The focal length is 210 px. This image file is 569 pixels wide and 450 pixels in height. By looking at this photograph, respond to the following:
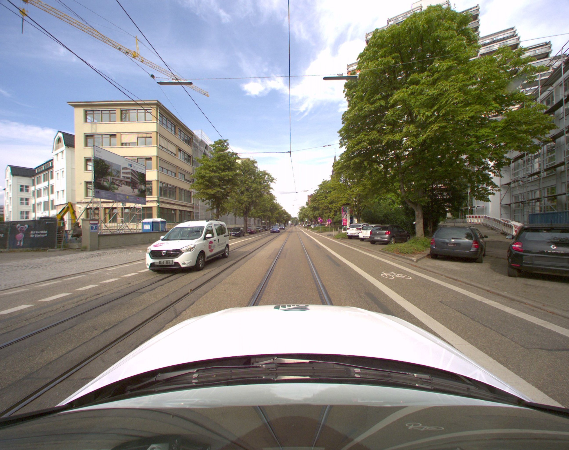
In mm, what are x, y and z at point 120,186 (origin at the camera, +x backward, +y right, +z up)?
(-16442, -12946, 2832)

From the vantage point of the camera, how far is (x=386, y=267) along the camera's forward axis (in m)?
7.59

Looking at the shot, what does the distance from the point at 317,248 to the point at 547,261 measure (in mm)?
9324

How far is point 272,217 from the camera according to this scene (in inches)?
3113

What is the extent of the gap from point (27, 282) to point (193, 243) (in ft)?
15.5

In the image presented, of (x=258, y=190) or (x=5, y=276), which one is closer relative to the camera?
(x=5, y=276)

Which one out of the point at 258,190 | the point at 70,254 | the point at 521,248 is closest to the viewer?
the point at 521,248

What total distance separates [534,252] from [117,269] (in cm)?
1338

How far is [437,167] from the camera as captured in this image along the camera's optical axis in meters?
15.2

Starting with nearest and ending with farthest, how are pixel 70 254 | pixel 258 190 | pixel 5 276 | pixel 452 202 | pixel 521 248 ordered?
pixel 521 248 → pixel 5 276 → pixel 70 254 → pixel 452 202 → pixel 258 190

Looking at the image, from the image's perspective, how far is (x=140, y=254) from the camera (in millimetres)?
12562

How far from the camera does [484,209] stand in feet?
80.1

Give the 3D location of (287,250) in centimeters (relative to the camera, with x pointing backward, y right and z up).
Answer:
(-1257, -9, -157)

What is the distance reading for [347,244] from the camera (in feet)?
55.6

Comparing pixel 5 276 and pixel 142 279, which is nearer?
pixel 142 279

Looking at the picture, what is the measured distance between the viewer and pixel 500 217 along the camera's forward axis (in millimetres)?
22195

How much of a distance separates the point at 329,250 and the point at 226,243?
240 inches

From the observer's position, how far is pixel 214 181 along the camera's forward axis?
21854 millimetres

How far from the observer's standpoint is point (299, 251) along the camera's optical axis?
12.3m

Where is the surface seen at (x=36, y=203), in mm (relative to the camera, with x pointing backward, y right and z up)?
(-64152, -75859, 5944)

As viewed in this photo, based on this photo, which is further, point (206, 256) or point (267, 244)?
point (267, 244)

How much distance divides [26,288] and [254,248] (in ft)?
31.0

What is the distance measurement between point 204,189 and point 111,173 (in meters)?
8.40
